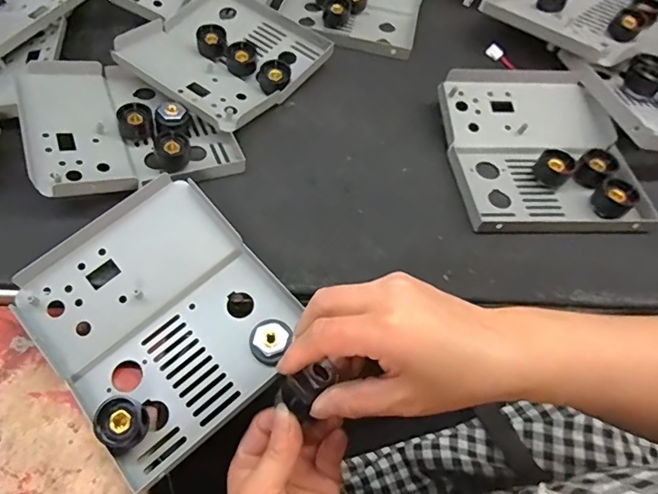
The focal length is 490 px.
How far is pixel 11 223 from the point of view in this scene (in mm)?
366

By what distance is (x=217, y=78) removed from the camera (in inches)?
18.66

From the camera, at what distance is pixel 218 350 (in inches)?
12.98

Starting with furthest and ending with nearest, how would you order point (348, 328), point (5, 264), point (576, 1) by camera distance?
1. point (576, 1)
2. point (5, 264)
3. point (348, 328)

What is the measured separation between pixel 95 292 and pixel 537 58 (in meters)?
0.532

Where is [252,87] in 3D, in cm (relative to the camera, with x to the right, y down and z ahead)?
(-7.7, -15.7, 48.1)

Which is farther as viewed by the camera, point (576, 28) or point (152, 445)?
point (576, 28)

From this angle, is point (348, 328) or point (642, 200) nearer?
point (348, 328)

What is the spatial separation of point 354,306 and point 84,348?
19.8 centimetres

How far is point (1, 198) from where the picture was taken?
377mm

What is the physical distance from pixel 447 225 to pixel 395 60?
0.765 ft

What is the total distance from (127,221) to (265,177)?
0.126 m

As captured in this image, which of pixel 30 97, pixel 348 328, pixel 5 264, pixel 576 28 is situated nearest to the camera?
pixel 348 328

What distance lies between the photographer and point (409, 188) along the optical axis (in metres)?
0.444

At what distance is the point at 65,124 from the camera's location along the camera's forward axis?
400 millimetres

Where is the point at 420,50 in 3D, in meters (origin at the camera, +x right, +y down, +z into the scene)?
(0.099, -0.221, 0.576)

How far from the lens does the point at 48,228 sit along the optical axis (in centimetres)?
36.6

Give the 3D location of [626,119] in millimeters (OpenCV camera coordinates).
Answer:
(262, -113, 482)

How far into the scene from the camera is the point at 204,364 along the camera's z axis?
326 mm

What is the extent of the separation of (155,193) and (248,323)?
0.411ft

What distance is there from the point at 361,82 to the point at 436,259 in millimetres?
232

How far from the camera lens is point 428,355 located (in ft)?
0.793
